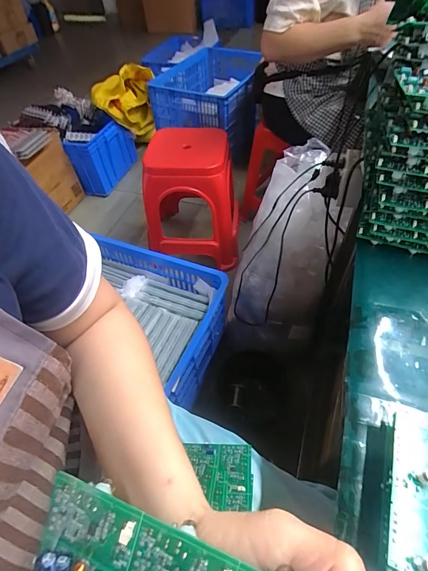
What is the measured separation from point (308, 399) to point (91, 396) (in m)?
0.718

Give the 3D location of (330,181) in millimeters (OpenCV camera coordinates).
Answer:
(240, -214, 660)

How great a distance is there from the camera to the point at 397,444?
0.242 m

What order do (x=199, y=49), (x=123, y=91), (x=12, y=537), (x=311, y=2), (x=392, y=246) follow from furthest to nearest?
(x=199, y=49) → (x=123, y=91) → (x=311, y=2) → (x=392, y=246) → (x=12, y=537)

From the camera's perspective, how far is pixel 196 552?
0.138 m

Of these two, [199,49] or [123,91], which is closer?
[123,91]

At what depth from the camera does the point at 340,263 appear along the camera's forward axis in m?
0.759

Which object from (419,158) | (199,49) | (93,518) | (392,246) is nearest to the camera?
(93,518)

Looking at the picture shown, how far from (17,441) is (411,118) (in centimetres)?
42.9

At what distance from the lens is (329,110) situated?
1.024 m

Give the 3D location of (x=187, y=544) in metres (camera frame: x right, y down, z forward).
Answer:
(-0.011, 0.112, 0.139)

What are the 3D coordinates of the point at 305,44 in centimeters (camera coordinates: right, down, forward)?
(26.3, -69.1, 92.0)

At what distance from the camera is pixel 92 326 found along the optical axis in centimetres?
27.9

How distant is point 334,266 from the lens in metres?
0.777

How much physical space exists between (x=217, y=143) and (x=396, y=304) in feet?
3.050

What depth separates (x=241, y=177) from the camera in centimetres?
163.9

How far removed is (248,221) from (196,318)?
0.737m

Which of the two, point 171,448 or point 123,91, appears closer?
point 171,448

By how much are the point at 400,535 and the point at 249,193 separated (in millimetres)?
1315

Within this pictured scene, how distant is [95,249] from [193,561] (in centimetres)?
23.7

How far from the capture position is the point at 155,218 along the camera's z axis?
3.828 ft

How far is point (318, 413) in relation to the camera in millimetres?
825

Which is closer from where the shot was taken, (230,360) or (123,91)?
(230,360)
